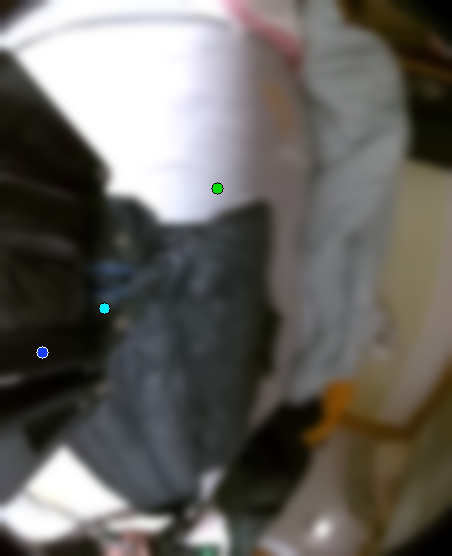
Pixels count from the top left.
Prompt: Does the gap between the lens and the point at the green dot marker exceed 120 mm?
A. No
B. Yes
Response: B. Yes

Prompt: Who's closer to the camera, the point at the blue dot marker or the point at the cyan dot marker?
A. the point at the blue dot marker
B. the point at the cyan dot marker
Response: A. the point at the blue dot marker

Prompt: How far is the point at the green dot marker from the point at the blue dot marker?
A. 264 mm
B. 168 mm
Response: A. 264 mm

